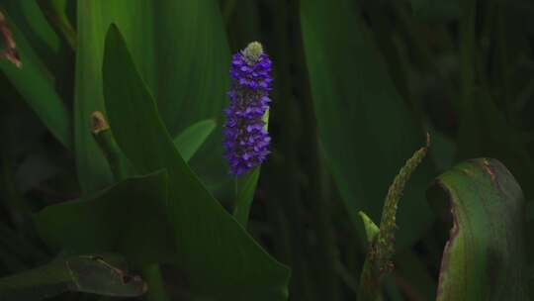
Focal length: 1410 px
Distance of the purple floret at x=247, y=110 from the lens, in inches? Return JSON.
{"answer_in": 41.2}
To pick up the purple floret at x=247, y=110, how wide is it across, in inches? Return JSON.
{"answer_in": 1.2}
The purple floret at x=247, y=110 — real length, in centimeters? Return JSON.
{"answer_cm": 9.7}
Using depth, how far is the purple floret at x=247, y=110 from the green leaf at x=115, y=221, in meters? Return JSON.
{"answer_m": 0.171}
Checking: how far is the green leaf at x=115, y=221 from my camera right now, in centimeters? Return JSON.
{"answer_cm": 114.5}
